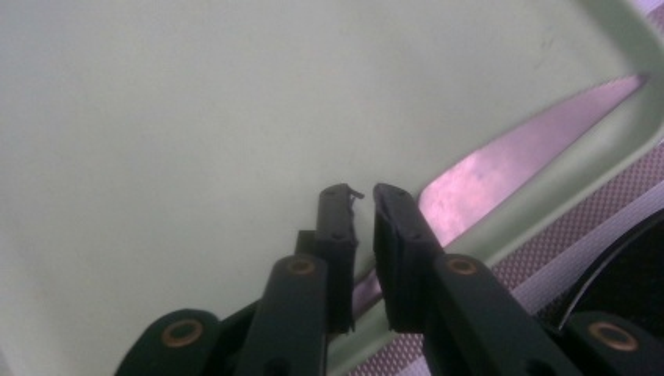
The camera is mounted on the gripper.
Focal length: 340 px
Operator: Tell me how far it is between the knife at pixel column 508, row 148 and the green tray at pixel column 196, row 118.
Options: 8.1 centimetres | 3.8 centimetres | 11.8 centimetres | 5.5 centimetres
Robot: 11.8 centimetres
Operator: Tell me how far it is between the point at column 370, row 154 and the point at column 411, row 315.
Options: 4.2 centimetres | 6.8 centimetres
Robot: 6.8 centimetres
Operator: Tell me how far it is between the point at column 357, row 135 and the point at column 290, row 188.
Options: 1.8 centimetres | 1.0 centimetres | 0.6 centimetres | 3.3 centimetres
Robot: 3.3 centimetres
